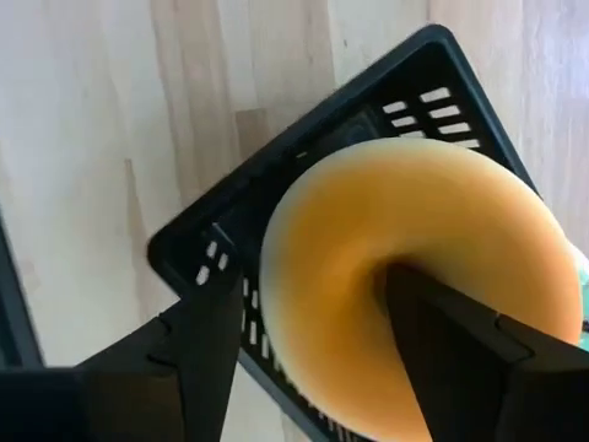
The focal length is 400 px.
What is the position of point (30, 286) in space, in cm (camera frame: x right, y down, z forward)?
(-11.4, 2.8, 16.9)

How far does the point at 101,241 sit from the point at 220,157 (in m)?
0.062

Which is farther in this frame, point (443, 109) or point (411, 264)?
point (443, 109)

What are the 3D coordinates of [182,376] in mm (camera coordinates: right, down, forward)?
(-17, 24, 61)

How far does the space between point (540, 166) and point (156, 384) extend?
209 mm

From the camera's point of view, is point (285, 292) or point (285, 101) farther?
point (285, 101)

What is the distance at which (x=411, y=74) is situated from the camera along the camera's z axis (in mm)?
132

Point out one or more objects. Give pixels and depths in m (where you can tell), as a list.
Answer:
- black mesh basket [301, 155]
- orange doughnut [423, 210]: 0.097 m

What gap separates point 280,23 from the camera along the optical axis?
0.538ft

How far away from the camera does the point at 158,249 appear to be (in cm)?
12.3

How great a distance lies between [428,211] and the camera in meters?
0.097

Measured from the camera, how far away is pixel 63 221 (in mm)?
165

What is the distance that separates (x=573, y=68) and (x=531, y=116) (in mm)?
30

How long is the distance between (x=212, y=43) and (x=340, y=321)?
0.122 m

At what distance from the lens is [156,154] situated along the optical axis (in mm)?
166

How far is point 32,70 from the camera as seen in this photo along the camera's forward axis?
152mm

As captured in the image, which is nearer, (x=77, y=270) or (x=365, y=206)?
(x=365, y=206)

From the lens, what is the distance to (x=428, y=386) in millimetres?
84
